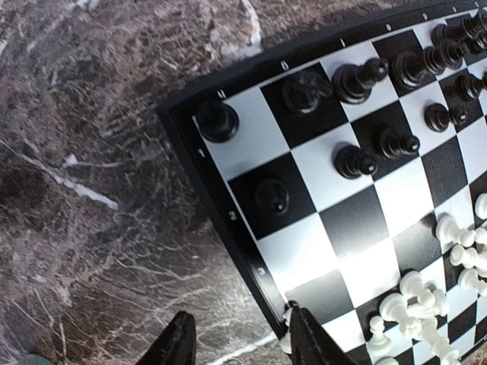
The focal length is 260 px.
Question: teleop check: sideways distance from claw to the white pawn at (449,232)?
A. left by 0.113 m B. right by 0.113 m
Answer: B

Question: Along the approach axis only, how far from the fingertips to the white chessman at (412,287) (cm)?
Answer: 1.9 cm

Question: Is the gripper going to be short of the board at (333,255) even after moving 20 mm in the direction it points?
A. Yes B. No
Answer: A

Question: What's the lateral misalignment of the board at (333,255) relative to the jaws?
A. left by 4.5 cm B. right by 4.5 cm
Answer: B

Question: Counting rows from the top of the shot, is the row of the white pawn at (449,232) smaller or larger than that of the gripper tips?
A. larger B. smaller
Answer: B

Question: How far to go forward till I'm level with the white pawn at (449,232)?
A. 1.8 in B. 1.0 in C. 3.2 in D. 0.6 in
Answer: B

